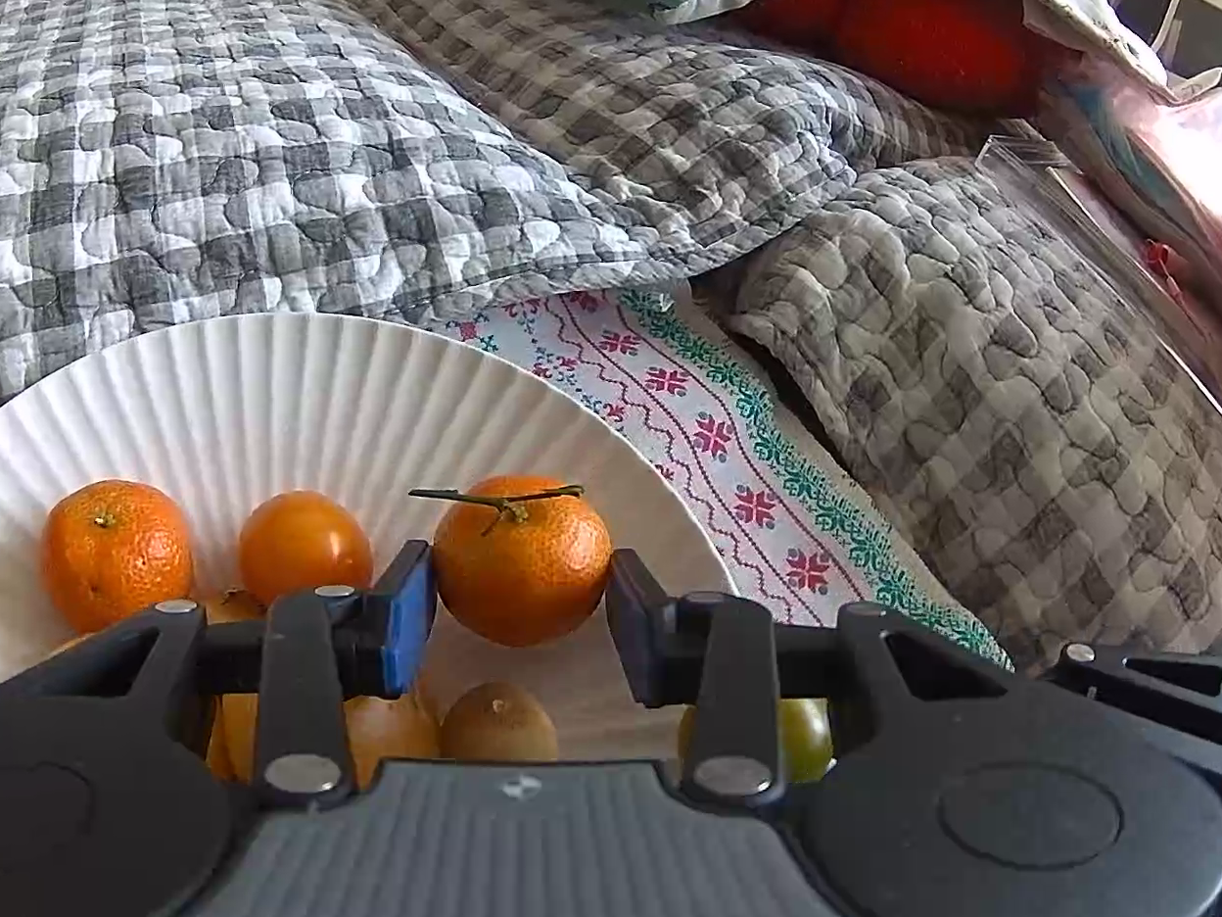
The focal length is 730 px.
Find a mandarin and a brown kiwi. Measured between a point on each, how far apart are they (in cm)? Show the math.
Mandarin: pixel (523, 562), depth ≈ 13.6 cm
Brown kiwi: pixel (498, 721), depth ≈ 13.7 cm
Offset across the image ≈ 3.4 cm
Depth offset = 13.7 - 13.6 = 0.1 cm
Distance = √(offset across the image² + depth offset²) = √(3.4² + 0.1²) = 3.4 cm
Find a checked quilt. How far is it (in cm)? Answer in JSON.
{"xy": [101, 136], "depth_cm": 22.0}
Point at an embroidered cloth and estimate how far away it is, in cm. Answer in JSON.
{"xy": [699, 410], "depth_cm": 24.8}
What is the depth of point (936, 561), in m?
0.24
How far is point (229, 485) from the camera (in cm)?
18.1
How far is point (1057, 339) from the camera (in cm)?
23.1
